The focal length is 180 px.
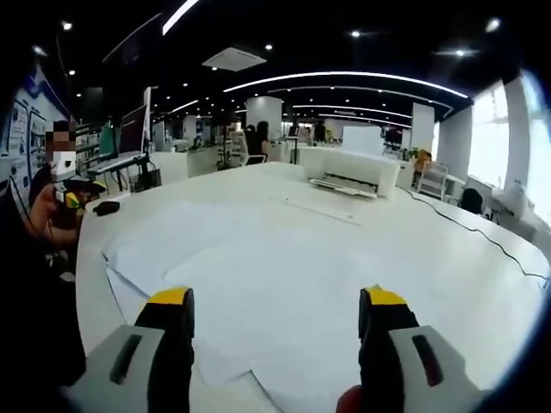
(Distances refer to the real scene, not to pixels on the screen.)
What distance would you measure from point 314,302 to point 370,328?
0.521 ft

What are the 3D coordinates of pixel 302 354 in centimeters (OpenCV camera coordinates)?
(2.7, 14.8, 14.0)

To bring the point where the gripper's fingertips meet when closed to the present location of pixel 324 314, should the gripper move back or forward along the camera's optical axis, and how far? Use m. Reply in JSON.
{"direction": "forward", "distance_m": 0.062}

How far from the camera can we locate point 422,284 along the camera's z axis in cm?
21.2

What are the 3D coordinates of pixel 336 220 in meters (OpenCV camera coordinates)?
(0.150, 0.028, 0.434)

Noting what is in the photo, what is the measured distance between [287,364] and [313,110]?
19.952 ft

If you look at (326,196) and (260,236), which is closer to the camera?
(260,236)

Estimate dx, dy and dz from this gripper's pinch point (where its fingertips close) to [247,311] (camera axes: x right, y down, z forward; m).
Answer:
(-0.046, 0.068, 0.065)

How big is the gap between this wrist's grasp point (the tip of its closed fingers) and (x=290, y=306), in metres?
0.100

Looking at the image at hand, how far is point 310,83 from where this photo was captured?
173.99 inches

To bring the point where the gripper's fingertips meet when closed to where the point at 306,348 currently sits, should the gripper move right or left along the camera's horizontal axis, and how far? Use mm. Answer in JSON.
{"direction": "right", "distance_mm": 21}

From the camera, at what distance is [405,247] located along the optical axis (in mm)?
319

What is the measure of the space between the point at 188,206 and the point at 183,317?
1.536 feet

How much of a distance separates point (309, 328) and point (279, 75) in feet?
16.345

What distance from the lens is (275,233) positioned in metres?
0.370

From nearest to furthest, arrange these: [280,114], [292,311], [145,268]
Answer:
[292,311], [145,268], [280,114]

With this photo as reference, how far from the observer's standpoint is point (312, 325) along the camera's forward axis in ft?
0.574

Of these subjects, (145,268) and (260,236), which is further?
(260,236)

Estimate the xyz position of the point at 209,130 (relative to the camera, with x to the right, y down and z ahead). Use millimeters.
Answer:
(-1982, -2370, 4810)

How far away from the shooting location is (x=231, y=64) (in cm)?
270.3

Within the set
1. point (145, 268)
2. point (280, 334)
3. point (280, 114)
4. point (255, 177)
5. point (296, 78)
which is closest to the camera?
point (280, 334)

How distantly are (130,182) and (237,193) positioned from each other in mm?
1763

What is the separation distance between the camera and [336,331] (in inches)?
6.46

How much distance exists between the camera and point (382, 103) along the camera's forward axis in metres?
4.518

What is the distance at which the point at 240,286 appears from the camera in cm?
23.0

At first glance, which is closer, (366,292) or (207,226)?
(366,292)

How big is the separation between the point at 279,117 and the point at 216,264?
231.02 inches
